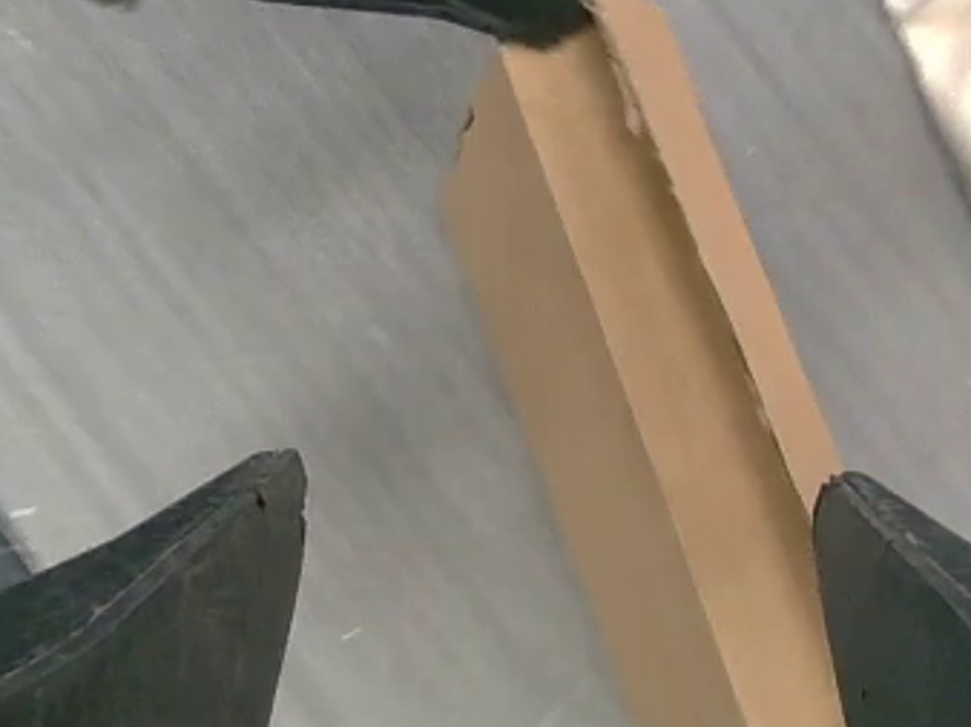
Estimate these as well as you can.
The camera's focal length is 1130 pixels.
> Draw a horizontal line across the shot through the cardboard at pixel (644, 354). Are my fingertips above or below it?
Below
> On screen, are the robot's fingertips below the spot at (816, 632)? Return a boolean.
False
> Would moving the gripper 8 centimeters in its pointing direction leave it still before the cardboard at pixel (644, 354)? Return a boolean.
False
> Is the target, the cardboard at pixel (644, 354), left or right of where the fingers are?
right
